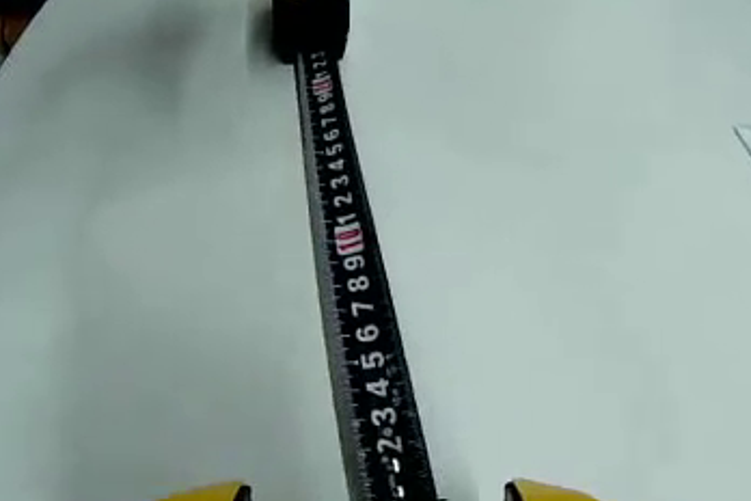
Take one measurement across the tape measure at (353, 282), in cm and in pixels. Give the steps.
Real size ≈ 2.6 cm
Edges: (320, 290), (385, 275)
Size in the image = √((385 - 320)² + (290 - 275)²) = 67 px
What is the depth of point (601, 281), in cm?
18.8
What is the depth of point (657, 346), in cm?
17.4
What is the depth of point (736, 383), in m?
0.166
